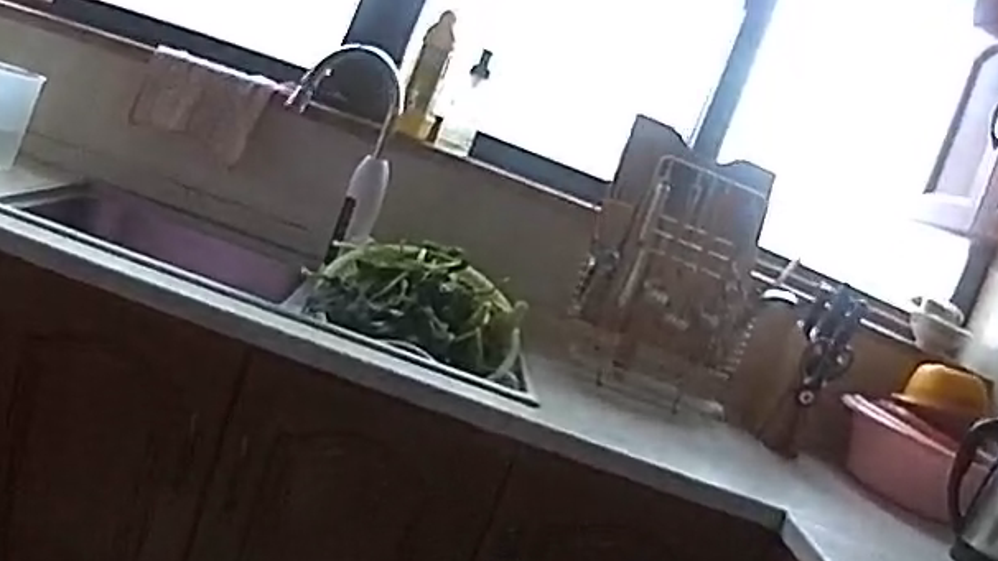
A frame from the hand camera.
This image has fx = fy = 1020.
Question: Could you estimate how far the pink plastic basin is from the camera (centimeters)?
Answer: 158.5

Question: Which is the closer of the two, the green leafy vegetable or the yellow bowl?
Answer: green leafy vegetable

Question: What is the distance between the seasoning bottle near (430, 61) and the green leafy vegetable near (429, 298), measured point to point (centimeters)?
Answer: 49.6

